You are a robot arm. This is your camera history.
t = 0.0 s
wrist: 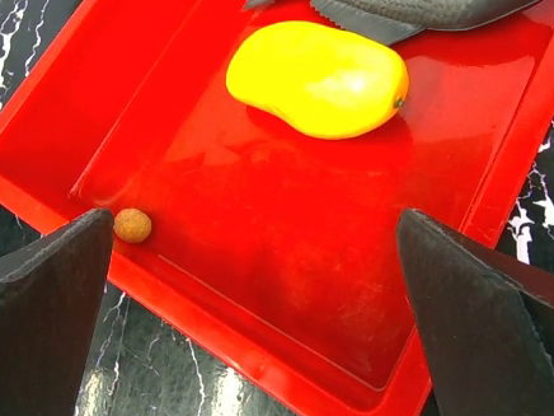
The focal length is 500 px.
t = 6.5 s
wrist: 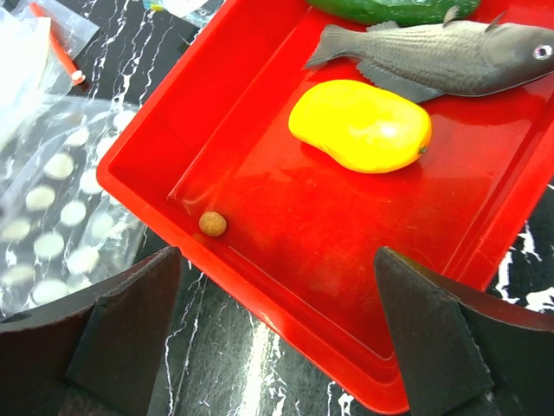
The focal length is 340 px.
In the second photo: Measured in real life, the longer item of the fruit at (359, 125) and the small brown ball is the fruit.
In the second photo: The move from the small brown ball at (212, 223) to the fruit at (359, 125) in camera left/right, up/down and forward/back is 118 millimeters to the right, 74 millimeters up and 49 millimeters back.
